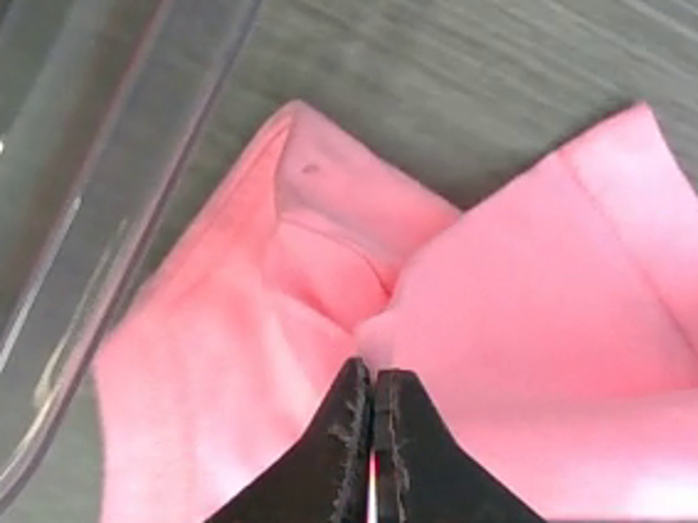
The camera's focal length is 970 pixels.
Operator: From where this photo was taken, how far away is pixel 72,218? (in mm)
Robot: 147
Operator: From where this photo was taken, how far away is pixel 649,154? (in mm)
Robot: 235
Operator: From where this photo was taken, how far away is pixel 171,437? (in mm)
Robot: 232
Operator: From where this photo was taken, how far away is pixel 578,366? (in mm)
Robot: 232
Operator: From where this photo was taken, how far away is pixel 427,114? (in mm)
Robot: 233
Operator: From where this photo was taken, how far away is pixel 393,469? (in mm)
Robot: 101
